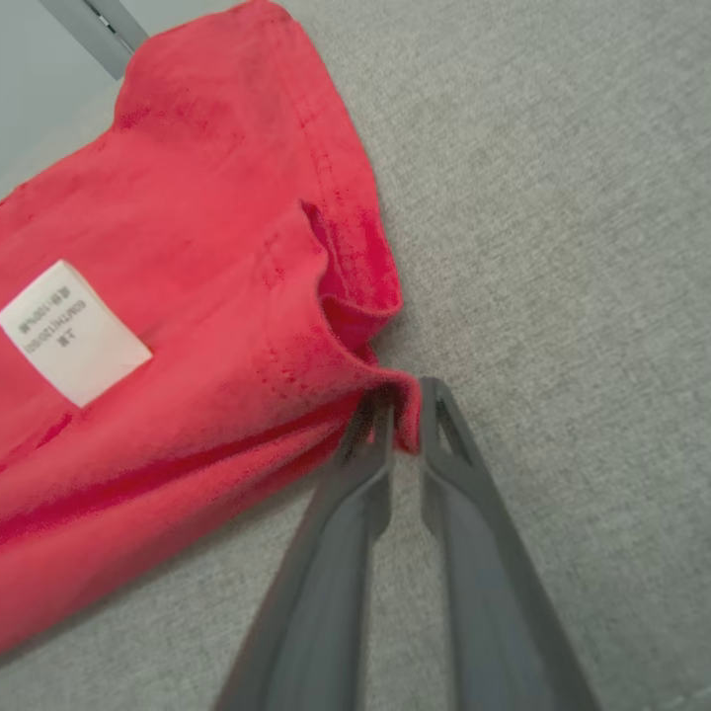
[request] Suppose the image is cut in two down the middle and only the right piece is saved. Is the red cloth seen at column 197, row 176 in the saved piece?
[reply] no
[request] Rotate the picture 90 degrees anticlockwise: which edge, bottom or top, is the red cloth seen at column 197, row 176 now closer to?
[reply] bottom
